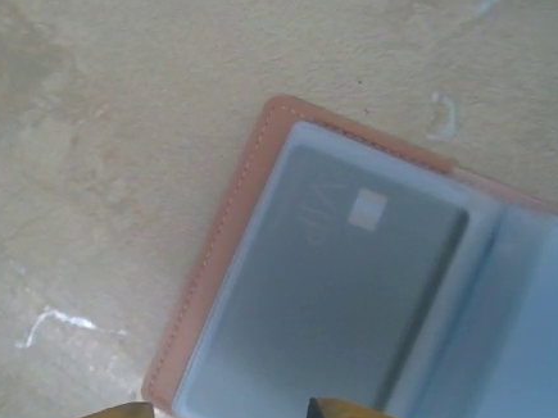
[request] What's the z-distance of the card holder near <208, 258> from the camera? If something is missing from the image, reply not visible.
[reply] 0.156 m.
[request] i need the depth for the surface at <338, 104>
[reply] 0.159 m.
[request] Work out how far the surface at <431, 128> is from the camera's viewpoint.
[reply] 0.157 m.
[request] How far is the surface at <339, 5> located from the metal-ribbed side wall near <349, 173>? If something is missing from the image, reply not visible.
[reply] not visible
